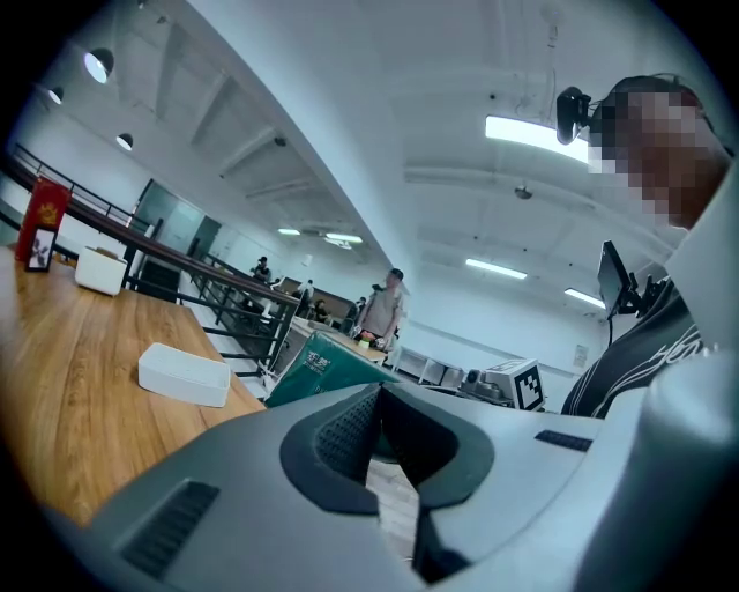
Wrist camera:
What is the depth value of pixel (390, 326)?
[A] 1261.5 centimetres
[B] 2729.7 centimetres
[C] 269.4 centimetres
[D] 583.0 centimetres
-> C
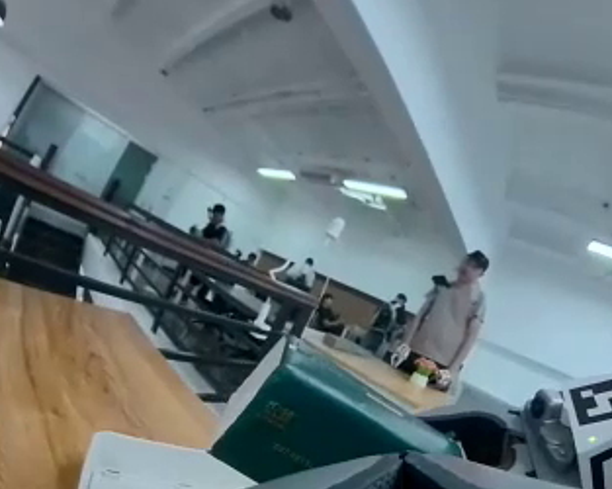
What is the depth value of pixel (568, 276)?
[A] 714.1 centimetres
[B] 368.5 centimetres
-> B
